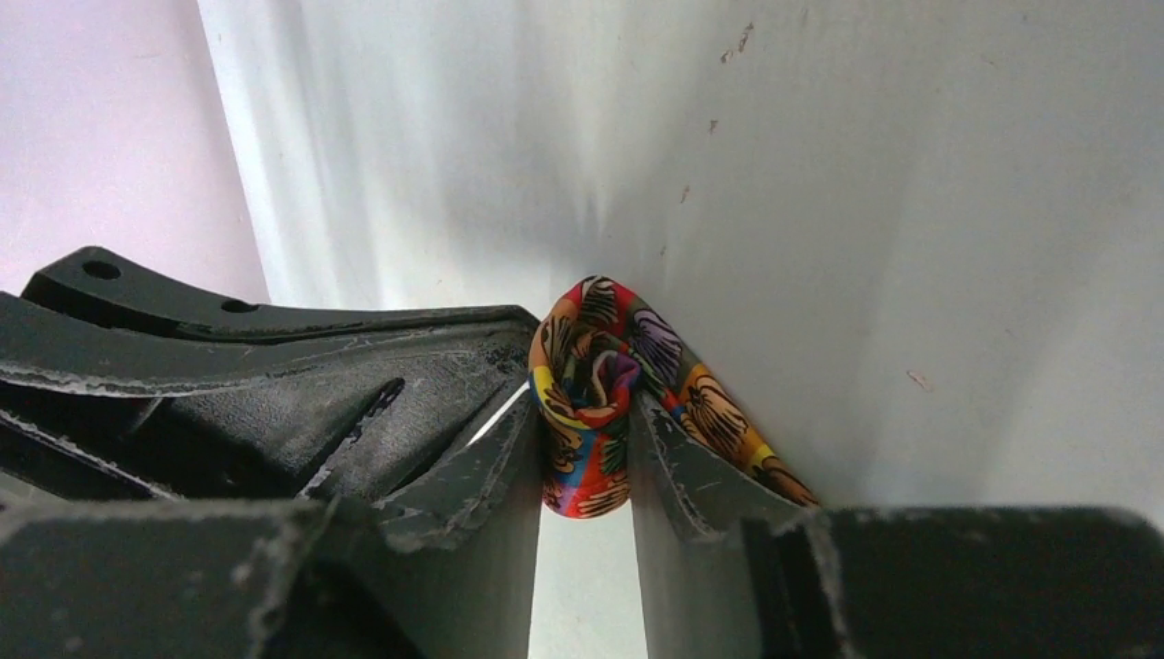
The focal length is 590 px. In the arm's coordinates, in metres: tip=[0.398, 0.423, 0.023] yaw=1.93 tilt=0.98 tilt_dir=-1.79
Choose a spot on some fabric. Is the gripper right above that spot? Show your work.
Fabric: pixel (608, 349)
Where the gripper would land: (623, 385)
Offset right in the image ≈ 0.006 m, ignoring height (the point only appears left of the landing spot because of the viewpoint)
Offset up in the image ≈ 0.016 m
Image right, in the arm's axes = (cos(yaw), sin(yaw)) = (cos(1.93), sin(1.93)) = (-0.352, 0.936)
Image up, in the arm's axes = (-sin(yaw), cos(yaw)) = (-0.936, -0.352)
Move = offset right × image right + offset up × image up = 0.006 × (-0.352, 0.936) + 0.016 × (-0.936, -0.352) = (-0.017, 0.000) m
Target = tip + move = (0.398, 0.423) + (-0.017, 0.000) = (0.381, 0.423) m
Distance to move = √((-0.017)² + 0.000²) = 0.017 m
Lined up (within 0.02 m)? 0.017 < 0.02, so yes
